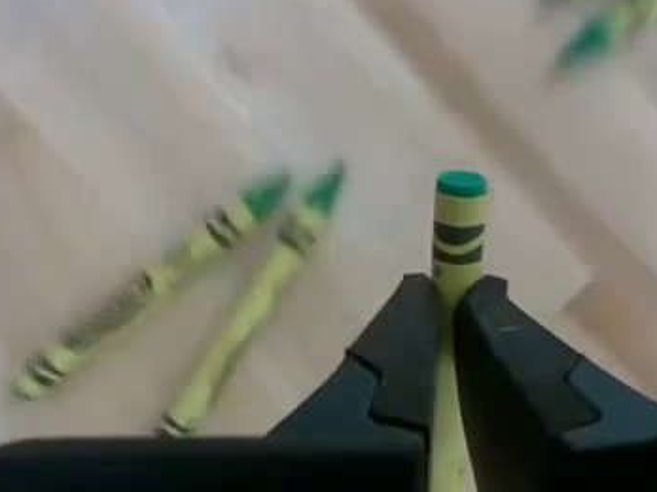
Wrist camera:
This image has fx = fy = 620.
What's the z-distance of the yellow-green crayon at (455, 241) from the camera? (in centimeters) around 9.6 centimeters
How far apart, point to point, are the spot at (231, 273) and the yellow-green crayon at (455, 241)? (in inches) around 3.4 inches
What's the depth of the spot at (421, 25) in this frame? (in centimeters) around 16.0 centimeters
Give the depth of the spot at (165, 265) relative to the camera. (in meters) around 0.167 meters
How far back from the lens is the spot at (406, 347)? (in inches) around 3.1 inches
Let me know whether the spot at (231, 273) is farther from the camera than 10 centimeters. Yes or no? yes
